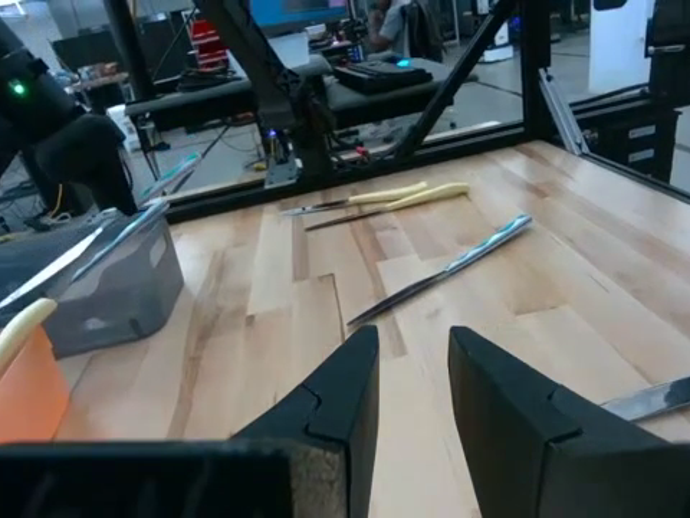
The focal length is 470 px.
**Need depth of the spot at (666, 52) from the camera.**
approximately 728 mm

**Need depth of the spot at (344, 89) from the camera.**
approximately 1228 mm

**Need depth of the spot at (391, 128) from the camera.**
approximately 1097 mm

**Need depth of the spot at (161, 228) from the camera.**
approximately 496 mm

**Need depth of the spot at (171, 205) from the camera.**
approximately 786 mm

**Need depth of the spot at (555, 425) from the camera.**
approximately 60 mm

